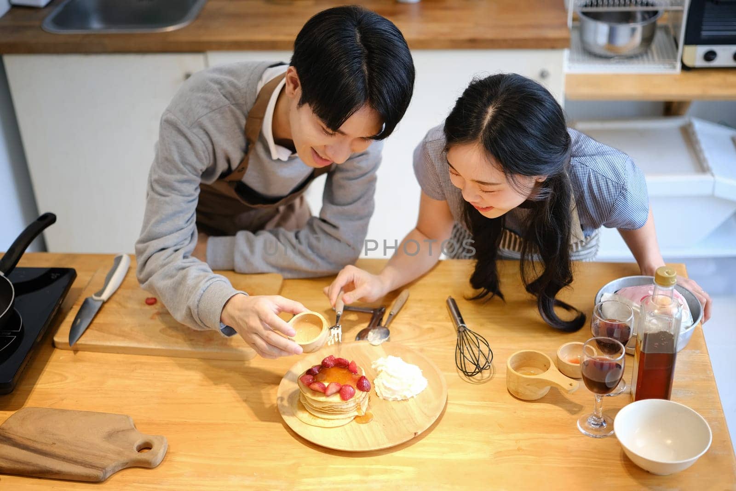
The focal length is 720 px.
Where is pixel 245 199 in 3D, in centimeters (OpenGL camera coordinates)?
(-28, 11, -165)

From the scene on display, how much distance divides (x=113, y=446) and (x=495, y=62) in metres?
1.67

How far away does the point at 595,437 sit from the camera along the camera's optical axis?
1.17 metres

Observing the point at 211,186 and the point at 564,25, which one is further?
the point at 564,25

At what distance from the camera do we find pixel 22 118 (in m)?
2.50

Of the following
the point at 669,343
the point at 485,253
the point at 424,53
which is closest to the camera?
the point at 669,343

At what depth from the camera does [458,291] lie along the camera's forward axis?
1.52 meters

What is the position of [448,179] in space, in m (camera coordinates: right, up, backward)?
(0.17, 0.14, -1.48)

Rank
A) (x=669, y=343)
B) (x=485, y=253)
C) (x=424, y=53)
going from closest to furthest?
(x=669, y=343) → (x=485, y=253) → (x=424, y=53)

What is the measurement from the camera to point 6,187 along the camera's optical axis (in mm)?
2578

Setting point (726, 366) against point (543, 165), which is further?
point (726, 366)

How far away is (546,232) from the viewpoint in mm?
1380

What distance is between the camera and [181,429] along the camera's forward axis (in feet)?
3.99

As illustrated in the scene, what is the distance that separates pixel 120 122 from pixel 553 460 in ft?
6.34

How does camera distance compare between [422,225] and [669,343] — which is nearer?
[669,343]

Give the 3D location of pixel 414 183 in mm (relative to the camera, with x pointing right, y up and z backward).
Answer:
(166, 221, -2568)

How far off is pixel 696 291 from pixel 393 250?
163 centimetres

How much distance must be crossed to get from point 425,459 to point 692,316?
586mm

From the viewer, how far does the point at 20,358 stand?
4.30ft

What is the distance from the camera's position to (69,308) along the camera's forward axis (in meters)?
1.51

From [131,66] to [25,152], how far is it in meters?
0.57

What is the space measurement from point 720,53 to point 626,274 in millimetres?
1311

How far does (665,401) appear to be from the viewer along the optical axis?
1128 mm
